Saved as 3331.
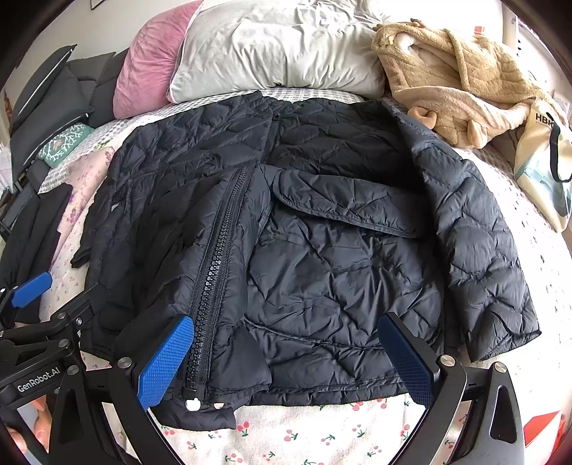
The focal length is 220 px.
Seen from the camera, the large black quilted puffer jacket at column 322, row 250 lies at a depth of 21.5 centimetres.
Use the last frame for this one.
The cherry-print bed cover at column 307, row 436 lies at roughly 14.7 centimetres from the camera.
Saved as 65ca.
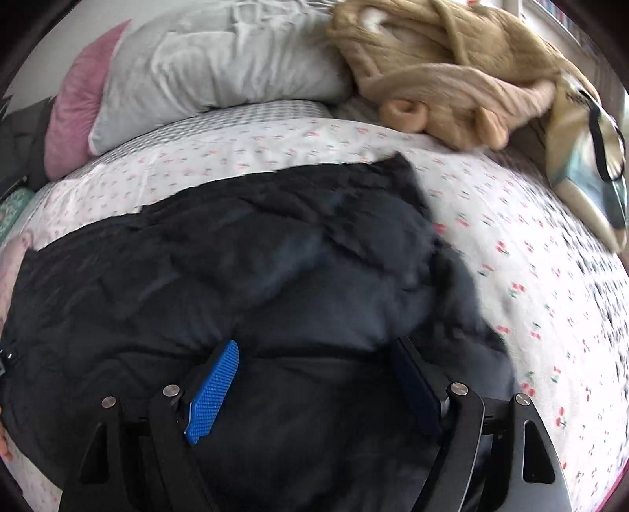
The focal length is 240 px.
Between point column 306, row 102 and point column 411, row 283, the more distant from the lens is point column 306, row 102.
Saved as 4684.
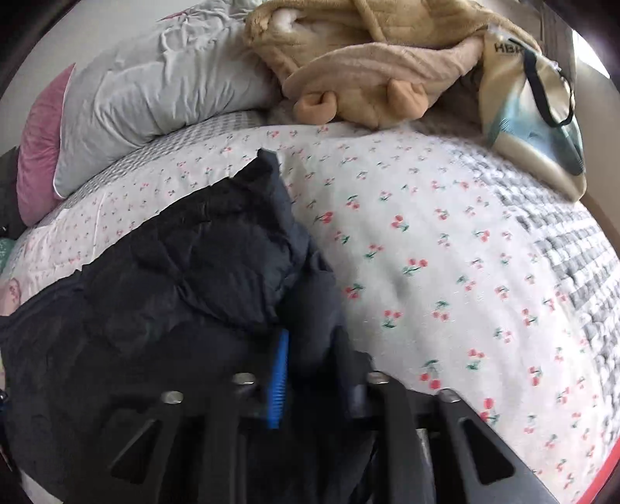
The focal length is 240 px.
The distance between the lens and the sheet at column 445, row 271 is 14.9 centimetres.
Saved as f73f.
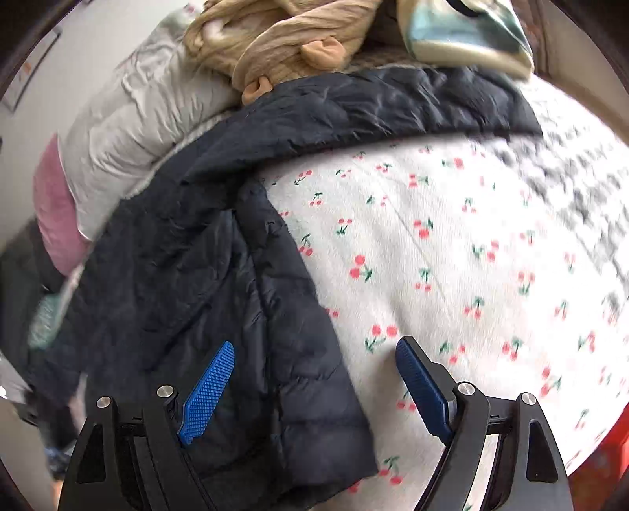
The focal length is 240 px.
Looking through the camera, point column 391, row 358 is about 11.1 centimetres away.
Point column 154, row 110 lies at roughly 50.0 centimetres from the camera.
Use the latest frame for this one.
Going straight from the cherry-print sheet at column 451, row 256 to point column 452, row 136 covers 12.3 centimetres.
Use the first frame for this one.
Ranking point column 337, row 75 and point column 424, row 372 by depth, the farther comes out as point column 337, row 75.
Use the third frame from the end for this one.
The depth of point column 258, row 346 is 12.4 centimetres.
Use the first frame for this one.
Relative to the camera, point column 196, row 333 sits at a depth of 11.3 centimetres.
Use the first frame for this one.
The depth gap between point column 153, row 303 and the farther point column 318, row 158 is 20.1 centimetres.
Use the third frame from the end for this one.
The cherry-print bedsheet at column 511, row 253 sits 16.2 centimetres from the camera.
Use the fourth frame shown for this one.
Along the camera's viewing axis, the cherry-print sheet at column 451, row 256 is 11.7 centimetres out.
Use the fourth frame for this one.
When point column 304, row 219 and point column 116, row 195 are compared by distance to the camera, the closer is point column 304, row 219.
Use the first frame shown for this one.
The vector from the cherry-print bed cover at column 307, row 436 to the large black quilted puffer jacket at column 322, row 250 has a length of 18.4 centimetres.
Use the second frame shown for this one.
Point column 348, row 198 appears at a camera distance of 17.4 centimetres.
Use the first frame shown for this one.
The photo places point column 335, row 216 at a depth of 22.4 centimetres.
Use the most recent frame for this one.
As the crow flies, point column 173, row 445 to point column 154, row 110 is 85.5 centimetres.
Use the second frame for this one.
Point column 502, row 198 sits 20.8 centimetres from the camera.
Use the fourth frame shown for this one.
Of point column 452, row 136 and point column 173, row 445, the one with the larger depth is point column 452, row 136.
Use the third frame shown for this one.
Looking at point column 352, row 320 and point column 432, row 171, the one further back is point column 432, row 171.
